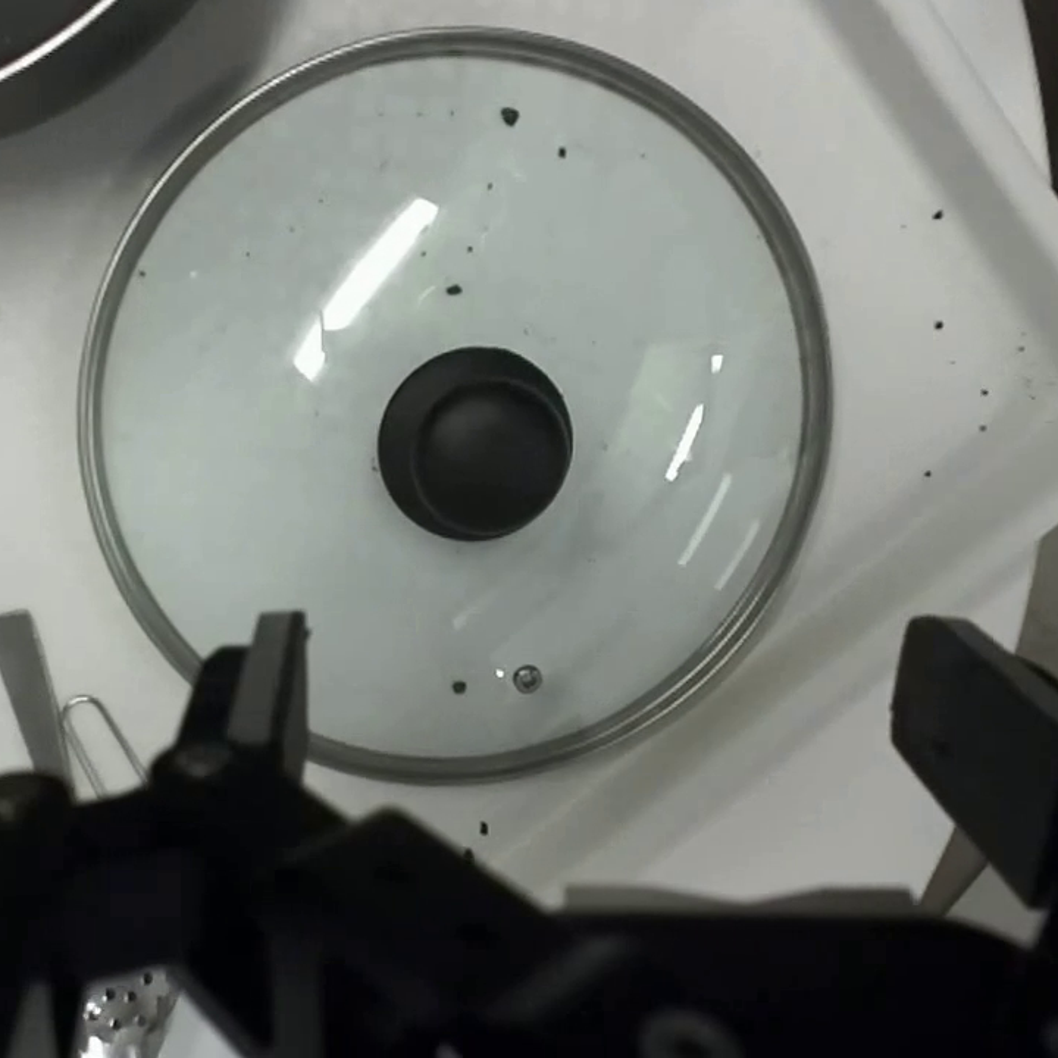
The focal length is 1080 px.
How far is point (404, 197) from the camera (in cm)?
34.6
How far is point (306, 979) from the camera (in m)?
0.098
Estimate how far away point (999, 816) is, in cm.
13.4
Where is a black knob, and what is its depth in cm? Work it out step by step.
Position in the image: (473, 428)
Opposite edges: (378, 443), (572, 443)
Size in pixels = 572 − 378 = 194 px
True size ≈ 5.9 cm
Depth = focal length × true size ÷ size in pixels = 1080 × 5.9 ÷ 194 = 32.8 cm
